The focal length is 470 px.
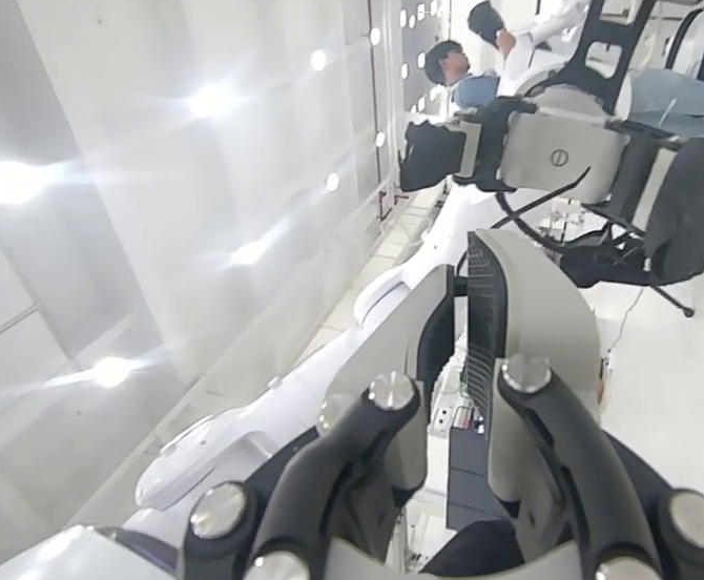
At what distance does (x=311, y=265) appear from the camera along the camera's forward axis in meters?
6.318

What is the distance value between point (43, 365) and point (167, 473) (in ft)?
13.306

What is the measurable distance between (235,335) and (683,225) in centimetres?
550.6

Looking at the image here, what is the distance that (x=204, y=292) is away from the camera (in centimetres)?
506.9

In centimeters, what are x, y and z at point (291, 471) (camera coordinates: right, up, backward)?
(-0.8, -2.8, -7.9)

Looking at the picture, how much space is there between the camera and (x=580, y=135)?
0.660ft

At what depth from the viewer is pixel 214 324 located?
206.29 inches

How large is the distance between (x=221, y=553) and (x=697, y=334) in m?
2.787

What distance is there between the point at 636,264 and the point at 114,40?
4.102m

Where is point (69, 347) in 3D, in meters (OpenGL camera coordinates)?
(-2.037, -0.408, -4.180)

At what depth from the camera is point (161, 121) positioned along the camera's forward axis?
14.313 ft

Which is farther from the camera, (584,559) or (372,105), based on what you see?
(372,105)

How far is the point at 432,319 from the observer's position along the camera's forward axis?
0.105 m

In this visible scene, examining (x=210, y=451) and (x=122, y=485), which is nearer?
(x=210, y=451)

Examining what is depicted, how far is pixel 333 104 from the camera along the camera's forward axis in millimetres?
6070

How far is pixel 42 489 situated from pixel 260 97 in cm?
387.4

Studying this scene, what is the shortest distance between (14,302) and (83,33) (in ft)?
6.435

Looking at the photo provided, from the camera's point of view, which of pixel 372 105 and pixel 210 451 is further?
pixel 372 105

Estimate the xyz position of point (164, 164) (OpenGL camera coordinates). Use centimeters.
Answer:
(-154.6, 111.5, -448.5)

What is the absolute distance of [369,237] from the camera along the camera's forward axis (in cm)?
735.5

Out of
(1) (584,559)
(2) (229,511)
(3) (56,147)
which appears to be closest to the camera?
(1) (584,559)

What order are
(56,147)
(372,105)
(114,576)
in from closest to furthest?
(114,576) → (56,147) → (372,105)

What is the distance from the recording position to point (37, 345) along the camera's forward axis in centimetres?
399.6
